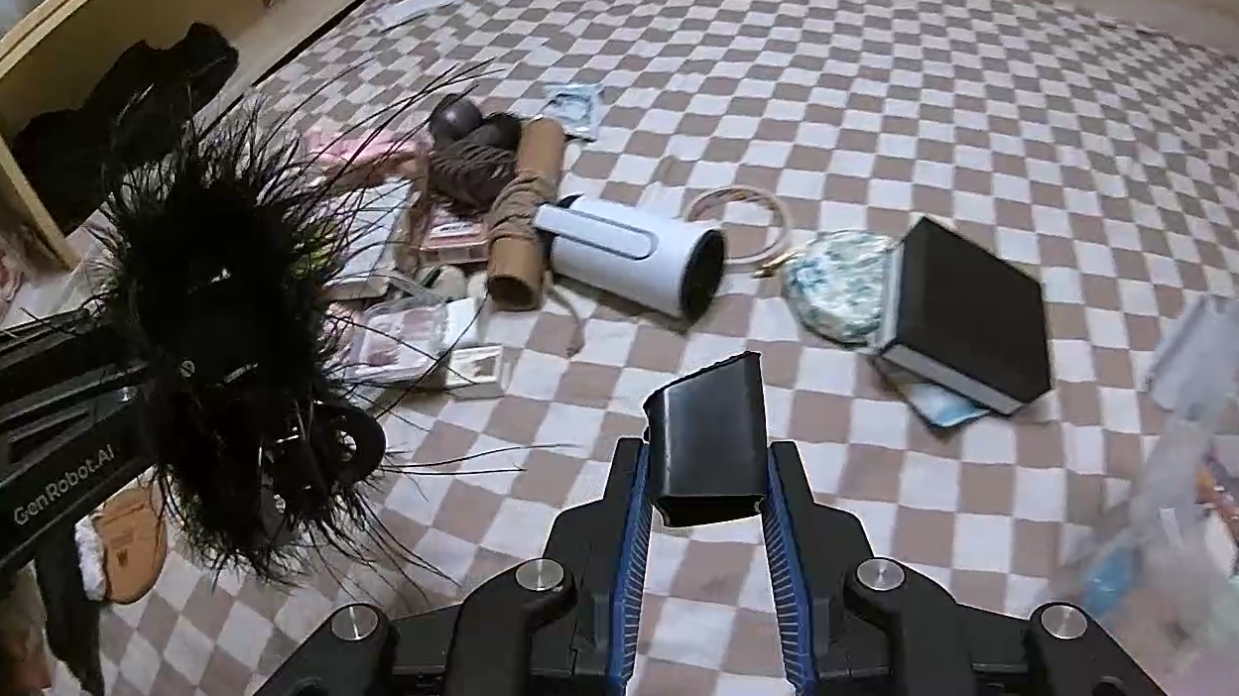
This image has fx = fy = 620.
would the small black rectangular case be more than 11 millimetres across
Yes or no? Yes.
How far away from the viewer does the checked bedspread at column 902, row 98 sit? 621 millimetres.
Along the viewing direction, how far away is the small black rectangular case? 111 millimetres.
